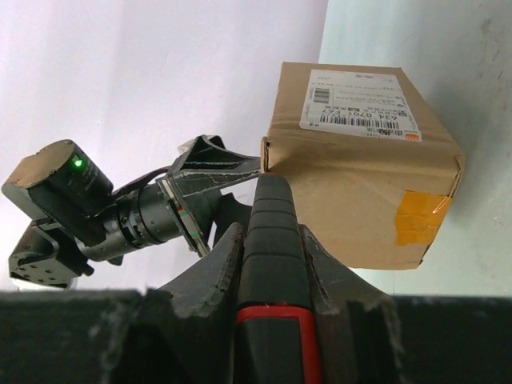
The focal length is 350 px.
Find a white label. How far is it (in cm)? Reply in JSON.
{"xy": [357, 104], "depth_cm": 24.8}
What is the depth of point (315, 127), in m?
0.22
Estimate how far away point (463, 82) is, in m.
0.29
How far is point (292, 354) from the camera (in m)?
0.07
